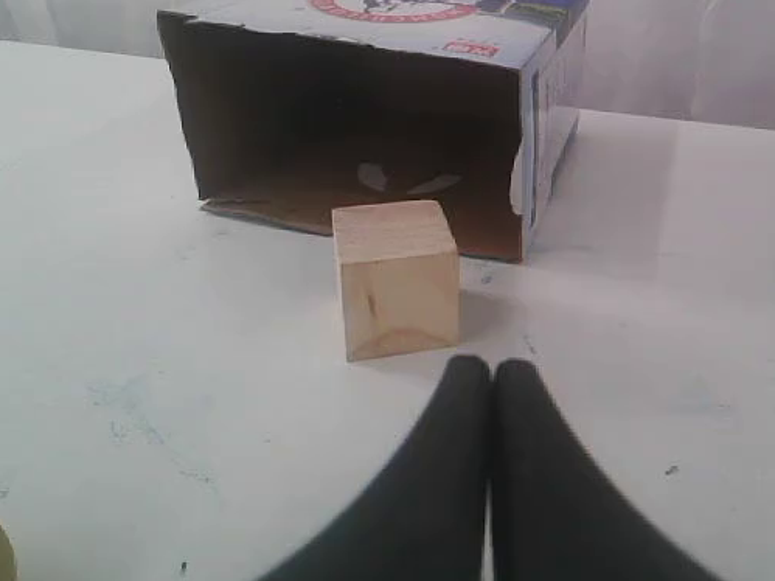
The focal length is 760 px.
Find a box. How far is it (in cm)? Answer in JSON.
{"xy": [340, 86], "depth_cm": 69.7}
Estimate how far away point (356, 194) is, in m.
0.560
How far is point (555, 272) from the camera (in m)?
0.482
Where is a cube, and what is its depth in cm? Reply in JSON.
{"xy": [395, 249], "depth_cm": 38.9}
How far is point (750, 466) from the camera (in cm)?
34.8
